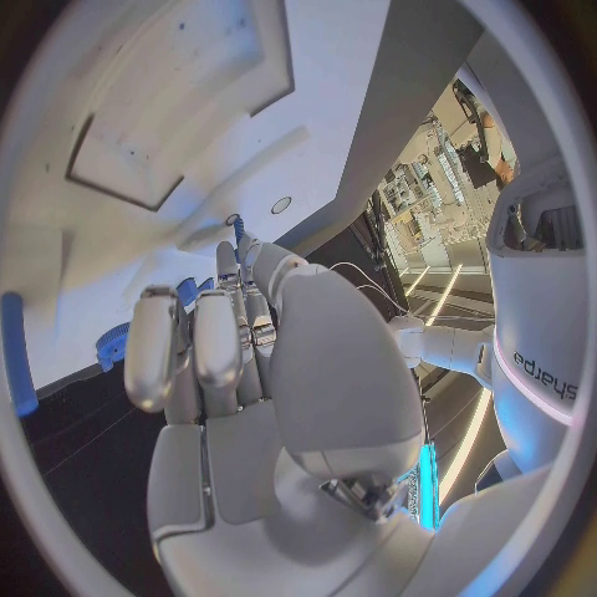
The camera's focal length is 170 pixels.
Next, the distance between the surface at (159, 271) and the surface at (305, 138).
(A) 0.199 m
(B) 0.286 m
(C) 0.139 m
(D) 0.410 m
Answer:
C
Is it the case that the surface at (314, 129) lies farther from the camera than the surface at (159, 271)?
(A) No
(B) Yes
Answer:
A
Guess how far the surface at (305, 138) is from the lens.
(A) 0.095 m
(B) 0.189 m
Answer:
A
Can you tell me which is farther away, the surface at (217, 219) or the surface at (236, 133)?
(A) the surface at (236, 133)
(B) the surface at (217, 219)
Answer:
B
